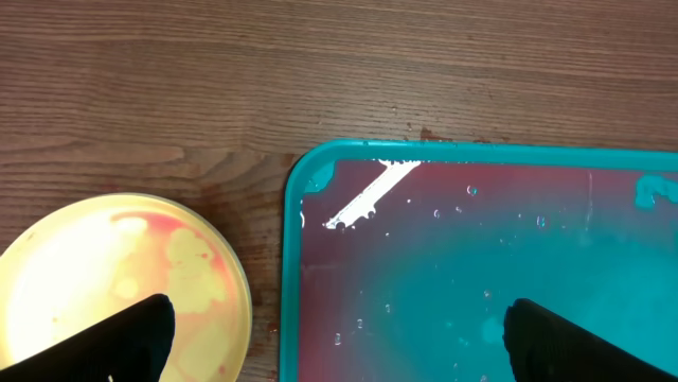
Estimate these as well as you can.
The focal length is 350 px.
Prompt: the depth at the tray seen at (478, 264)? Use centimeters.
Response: I'd say 30.1 cm.

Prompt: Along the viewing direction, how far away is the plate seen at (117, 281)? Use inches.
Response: Close to 10.6 in.

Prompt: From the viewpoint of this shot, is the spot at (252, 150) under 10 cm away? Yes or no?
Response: no

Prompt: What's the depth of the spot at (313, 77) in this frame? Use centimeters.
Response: Estimated at 29.8 cm.

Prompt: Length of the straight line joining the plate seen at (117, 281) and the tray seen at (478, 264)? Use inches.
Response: It's about 11.8 in.

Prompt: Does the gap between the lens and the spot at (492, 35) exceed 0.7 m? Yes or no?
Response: no

